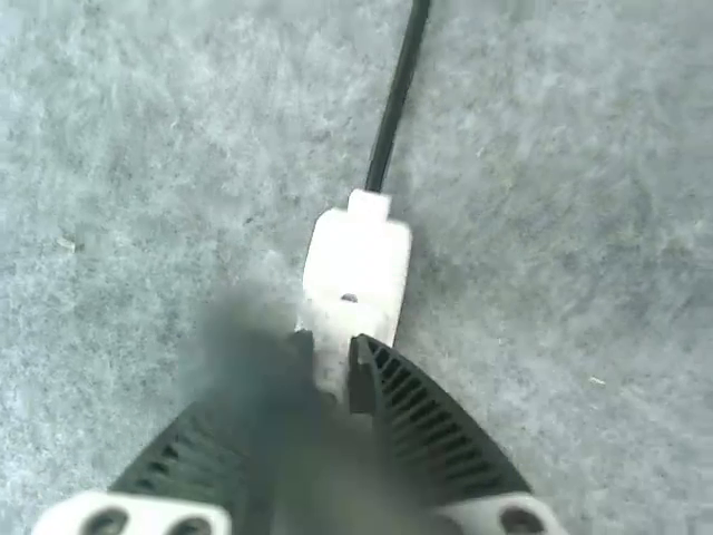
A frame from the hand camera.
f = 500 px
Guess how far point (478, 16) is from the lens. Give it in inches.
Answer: 5in
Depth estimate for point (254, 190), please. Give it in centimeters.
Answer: 16cm
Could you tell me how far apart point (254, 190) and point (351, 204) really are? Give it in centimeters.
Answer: 4cm
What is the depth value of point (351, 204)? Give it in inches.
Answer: 5in
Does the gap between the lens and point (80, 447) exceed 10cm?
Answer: yes
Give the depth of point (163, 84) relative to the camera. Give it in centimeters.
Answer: 15cm
